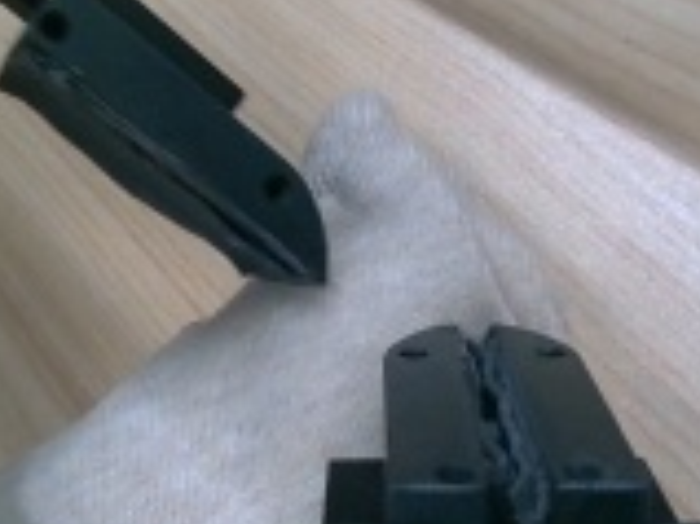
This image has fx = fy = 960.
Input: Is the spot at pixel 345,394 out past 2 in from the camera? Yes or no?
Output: yes
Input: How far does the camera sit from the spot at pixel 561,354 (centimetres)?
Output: 8.6 cm.
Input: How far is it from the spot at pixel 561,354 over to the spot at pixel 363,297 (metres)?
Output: 0.027 m
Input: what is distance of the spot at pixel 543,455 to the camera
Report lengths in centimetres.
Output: Approximately 6.7 cm.
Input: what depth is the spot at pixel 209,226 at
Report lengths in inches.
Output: Close to 4.5 in.
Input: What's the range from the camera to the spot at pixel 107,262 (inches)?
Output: It's about 6.7 in away.
